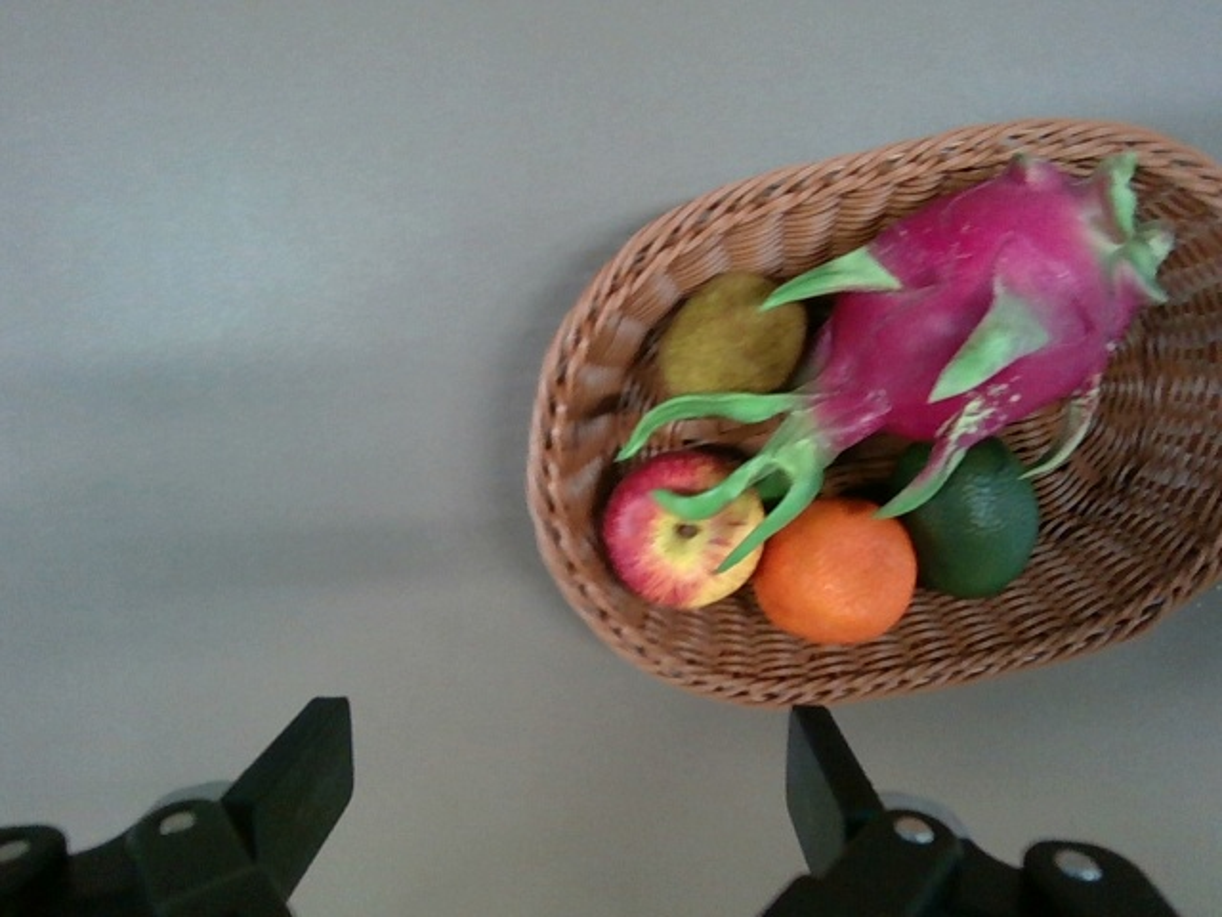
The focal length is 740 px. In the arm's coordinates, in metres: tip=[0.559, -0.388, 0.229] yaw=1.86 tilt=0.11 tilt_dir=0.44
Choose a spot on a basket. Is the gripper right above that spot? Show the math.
Basket: at (585, 390)
Spot straight below the gripper: (587, 529)
Gap right in the picture ≈ 0.000 m
Gap up in the picture ≈ 0.063 m
Picture right, in the arm's axes = (cos(yaw), sin(yaw)) = (cos(1.86), sin(1.86)) = (-0.285, 0.958)
Picture up, in the arm's axes = (-sin(yaw), cos(yaw)) = (-0.958, -0.285)
Move = gap right * picture right + gap up * picture up = 0.000 * (-0.285, 0.958) + 0.063 * (-0.958, -0.285) = (-0.060, -0.018) m
Target = tip + move = (0.559, -0.388) + (-0.060, -0.018) = (0.499, -0.406) m
Length of the move = sqrt((-0.060)^2 + (-0.018)^2) = 0.063 m
Lined up (within 0.02 m)? 0.063 >= 0.02, so no
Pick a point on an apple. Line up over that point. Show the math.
Apple: at (673, 545)
Spot straight below the gripper: (587, 529)
Gap right in the picture ≈ 0.037 m
Gap up in the picture ≈ -0.003 m
Picture right, in the arm's axes = (cos(yaw), sin(yaw)) = (cos(1.86), sin(1.86)) = (-0.285, 0.958)
Picture up, in the arm's axes = (-sin(yaw), cos(yaw)) = (-0.958, -0.285)
Move = gap right * picture right + gap up * picture up = 0.037 * (-0.285, 0.958) + (-0.003) * (-0.958, -0.285) = (-0.008, 0.036) m
Target = tip + move = (0.559, -0.388) + (-0.008, 0.036) = (0.551, -0.352) m
Length of the move = sqrt((-0.008)^2 + 0.036^2) = 0.037 m
Lined up already (within 0.02 m)? 0.037 >= 0.02, so no
